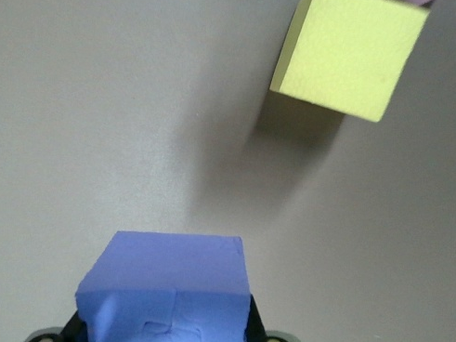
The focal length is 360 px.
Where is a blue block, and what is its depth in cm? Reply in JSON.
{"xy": [164, 297], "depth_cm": 12.7}
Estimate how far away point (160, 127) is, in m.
0.28
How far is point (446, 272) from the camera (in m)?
0.28
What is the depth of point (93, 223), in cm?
30.8
